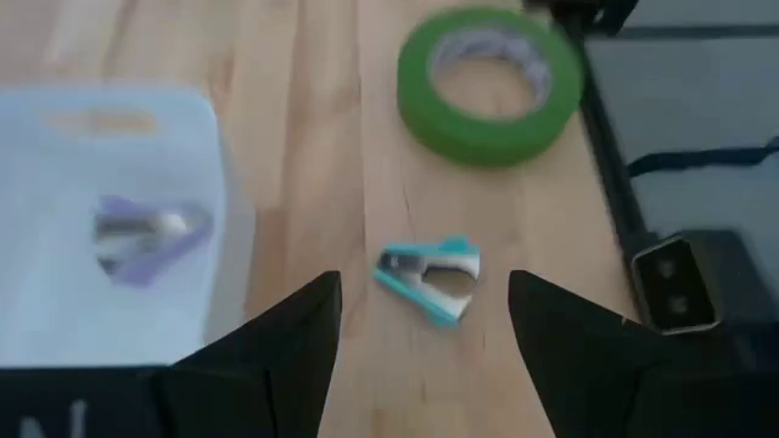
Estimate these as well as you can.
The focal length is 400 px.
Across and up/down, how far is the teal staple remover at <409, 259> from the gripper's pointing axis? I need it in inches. Left 0.1 inches and down 1.5 inches.
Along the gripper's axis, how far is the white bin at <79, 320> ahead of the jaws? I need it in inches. About 3.1 inches.
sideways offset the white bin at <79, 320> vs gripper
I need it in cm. Left 17.6 centimetres.
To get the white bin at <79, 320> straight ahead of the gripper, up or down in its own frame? Down.
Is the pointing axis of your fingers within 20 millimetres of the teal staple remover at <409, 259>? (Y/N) N.
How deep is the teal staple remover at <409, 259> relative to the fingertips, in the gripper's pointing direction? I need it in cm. About 9.9 centimetres.
